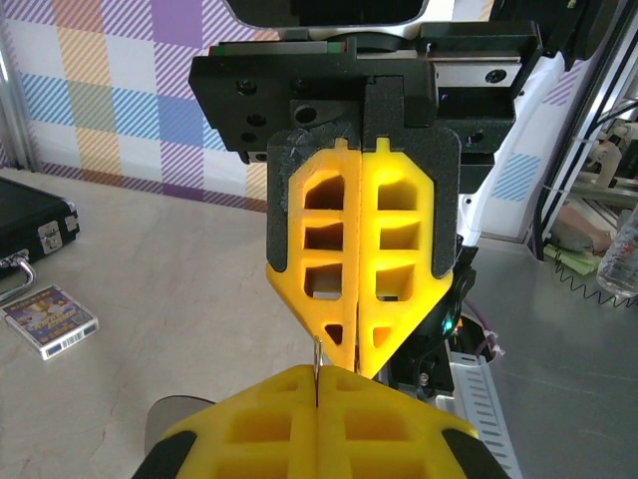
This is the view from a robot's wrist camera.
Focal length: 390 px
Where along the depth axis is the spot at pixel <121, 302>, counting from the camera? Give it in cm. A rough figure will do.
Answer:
48 centimetres.
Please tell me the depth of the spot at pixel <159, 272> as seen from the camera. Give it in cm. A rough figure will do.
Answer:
53 centimetres.
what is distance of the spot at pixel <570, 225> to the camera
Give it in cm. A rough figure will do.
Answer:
74 centimetres.
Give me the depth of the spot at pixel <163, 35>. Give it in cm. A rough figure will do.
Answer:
67 centimetres.
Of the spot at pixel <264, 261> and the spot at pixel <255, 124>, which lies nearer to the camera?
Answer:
The spot at pixel <255, 124>.
